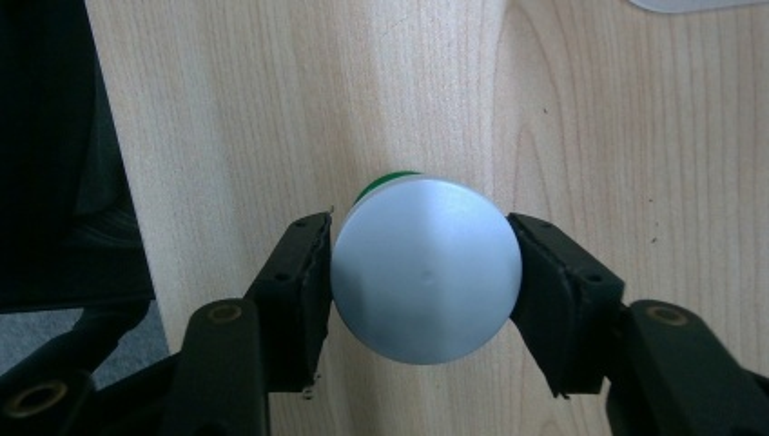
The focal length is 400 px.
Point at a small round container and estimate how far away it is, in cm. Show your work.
Position in the image: (405, 246)
Edge pixels: (400, 360), (451, 181)
Apparent span = sqrt((451 - 400)^2 + (360 - 181)^2) = 186 px
Physical span: about 3.7 cm
Depth = focal length * physical span / apparent span = 400 * 3.7 / 186 = 8.0 cm
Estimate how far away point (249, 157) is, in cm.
13.1
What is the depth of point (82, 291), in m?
0.282
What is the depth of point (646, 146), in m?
0.133
